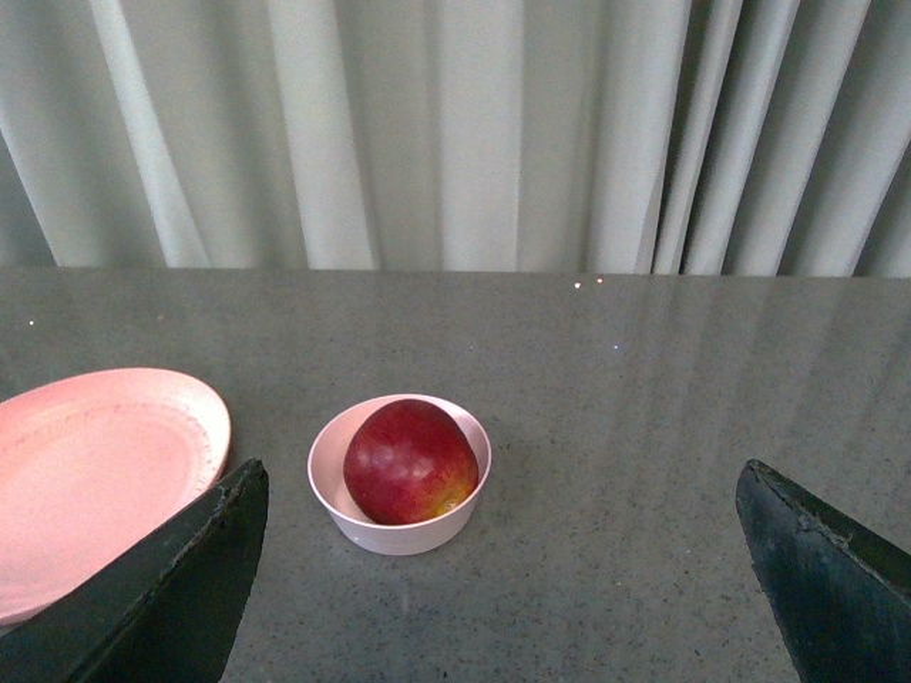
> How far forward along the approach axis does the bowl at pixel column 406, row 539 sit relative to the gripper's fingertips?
About 16.9 cm
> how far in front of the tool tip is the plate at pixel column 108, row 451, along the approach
About 26.7 cm
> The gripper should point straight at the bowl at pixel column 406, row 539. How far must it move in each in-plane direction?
3.9 cm to the left and 20.9 cm down
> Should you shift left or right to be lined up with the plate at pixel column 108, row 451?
Left
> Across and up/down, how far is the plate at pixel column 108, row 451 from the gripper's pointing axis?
28.4 cm to the left and 22.4 cm down
